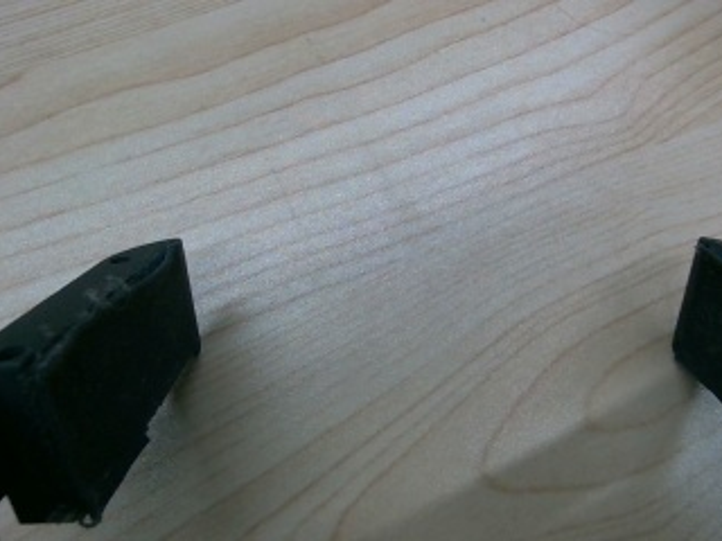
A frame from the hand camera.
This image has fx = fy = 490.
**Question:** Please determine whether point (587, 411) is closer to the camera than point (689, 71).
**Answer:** Yep

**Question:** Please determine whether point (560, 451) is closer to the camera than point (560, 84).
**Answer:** Yep

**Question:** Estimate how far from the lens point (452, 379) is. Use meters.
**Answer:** 0.095 m

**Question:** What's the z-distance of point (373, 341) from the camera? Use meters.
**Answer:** 0.098 m

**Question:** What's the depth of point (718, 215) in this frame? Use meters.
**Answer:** 0.102 m

